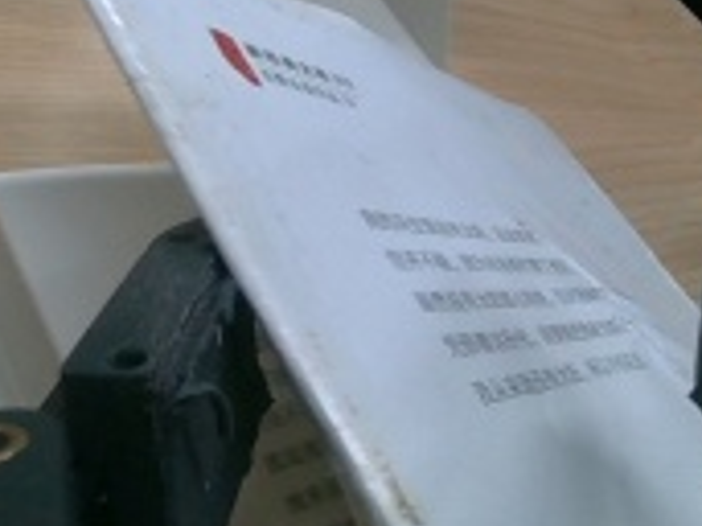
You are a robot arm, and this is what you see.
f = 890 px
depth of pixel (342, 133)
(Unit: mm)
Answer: 123 mm
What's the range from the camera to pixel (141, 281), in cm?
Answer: 8.3 cm
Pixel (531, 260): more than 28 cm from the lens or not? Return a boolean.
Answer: False
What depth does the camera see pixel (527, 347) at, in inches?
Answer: 4.6 in
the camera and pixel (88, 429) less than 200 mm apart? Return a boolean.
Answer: True
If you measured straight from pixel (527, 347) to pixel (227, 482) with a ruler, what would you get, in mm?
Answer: 49 mm
